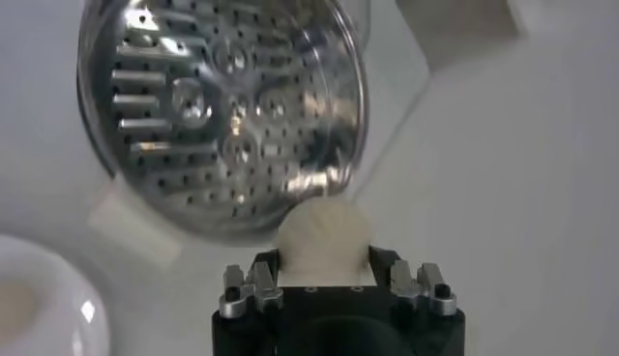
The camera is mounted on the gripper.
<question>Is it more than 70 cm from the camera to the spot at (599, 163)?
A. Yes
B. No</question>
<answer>B. No</answer>
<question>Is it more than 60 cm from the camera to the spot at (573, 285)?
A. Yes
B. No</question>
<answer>B. No</answer>
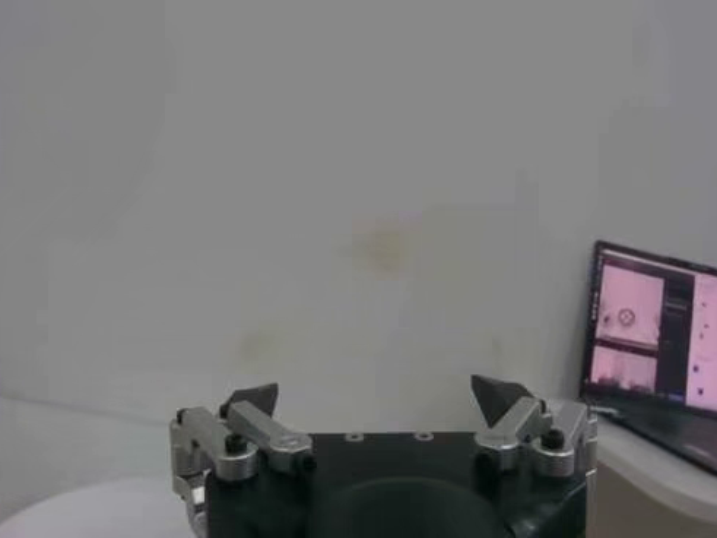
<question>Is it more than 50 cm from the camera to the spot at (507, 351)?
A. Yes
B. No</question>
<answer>A. Yes</answer>
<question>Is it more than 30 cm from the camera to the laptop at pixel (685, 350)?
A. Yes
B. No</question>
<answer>A. Yes</answer>
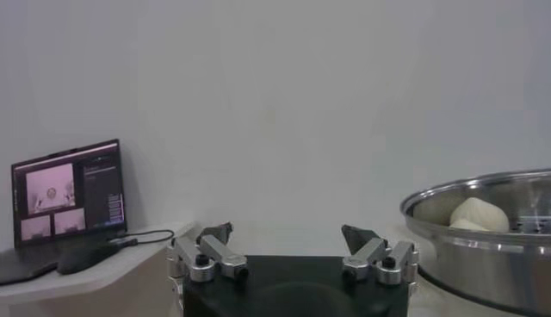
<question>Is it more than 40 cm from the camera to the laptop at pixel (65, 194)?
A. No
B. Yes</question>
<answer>B. Yes</answer>
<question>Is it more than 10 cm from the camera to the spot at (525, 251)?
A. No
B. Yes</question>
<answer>B. Yes</answer>
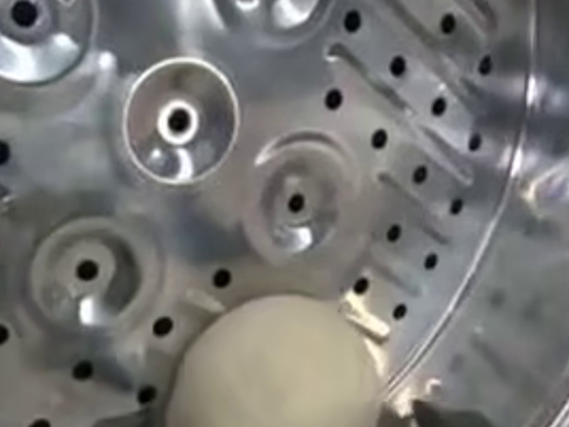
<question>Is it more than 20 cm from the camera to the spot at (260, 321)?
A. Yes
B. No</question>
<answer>A. Yes</answer>
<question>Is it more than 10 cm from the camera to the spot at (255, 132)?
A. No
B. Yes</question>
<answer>B. Yes</answer>
